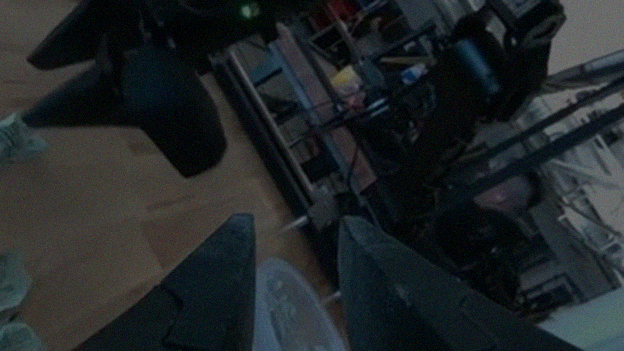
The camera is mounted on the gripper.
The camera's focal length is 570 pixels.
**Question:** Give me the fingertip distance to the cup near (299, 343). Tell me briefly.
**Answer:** About 0.280 m from the cup near (299, 343).

